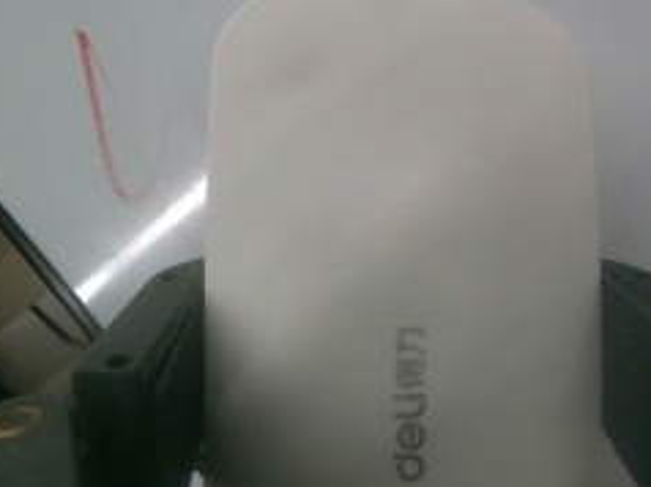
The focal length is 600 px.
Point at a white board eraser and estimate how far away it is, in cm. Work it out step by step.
Position in the image: (403, 236)
Edge pixels: (206, 290), (597, 290)
Span in the image = 597 − 206 = 391 px
Actual span ≈ 6.0 cm
Depth = focal length × actual span / span in the image = 600 × 6.0 / 391 = 9.2 cm
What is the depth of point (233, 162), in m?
0.091
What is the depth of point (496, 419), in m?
0.089
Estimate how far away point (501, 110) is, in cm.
9.4
